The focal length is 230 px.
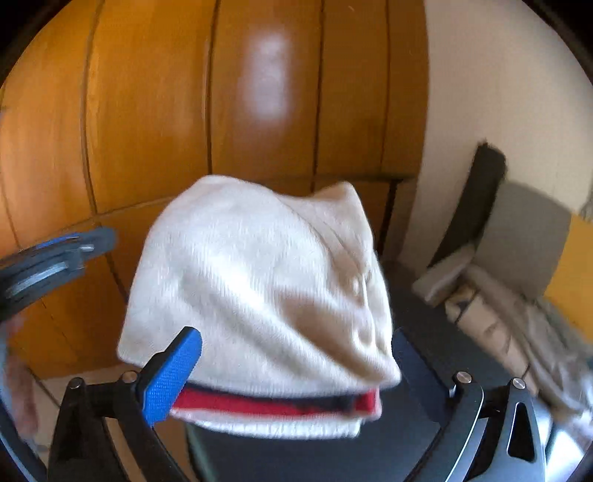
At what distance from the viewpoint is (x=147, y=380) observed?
6.1 cm

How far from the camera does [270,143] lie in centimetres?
64.9

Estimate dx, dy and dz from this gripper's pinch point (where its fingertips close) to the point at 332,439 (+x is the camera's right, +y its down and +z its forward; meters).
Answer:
(0.049, 0.222, 0.116)

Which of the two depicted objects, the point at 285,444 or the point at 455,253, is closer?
the point at 285,444

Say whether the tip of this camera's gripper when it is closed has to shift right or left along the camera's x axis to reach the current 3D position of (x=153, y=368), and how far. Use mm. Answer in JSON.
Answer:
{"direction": "left", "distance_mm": 57}

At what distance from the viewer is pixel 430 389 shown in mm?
69

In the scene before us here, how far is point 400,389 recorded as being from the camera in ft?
0.994

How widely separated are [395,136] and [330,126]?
0.386 metres

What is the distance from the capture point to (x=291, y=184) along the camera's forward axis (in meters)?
0.762

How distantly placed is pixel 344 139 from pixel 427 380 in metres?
0.861

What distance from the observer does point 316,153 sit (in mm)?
743

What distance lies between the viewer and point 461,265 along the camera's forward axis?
70.7 centimetres

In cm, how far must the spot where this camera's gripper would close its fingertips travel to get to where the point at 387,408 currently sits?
28.0

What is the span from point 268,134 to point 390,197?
26.05 inches

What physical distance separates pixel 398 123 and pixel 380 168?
0.840ft

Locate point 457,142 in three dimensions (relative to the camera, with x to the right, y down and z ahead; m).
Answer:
(0.802, -0.578, 0.822)

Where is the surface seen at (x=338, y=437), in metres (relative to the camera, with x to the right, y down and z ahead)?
(0.059, 0.256, 0.248)

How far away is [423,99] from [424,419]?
1304 mm

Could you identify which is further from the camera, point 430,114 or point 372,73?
point 430,114

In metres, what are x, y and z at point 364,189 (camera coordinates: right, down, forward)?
(0.290, -0.295, 0.927)

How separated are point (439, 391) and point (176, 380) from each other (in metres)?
0.108

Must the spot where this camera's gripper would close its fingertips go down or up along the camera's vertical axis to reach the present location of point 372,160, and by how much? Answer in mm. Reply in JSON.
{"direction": "up", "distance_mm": 454}

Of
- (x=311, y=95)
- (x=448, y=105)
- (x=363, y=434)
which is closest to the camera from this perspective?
(x=363, y=434)

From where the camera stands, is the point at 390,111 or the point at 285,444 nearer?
the point at 285,444

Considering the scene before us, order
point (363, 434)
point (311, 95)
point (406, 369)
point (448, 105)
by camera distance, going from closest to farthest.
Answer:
point (406, 369)
point (363, 434)
point (311, 95)
point (448, 105)

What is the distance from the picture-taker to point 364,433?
9.60 inches

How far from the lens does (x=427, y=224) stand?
1132 millimetres
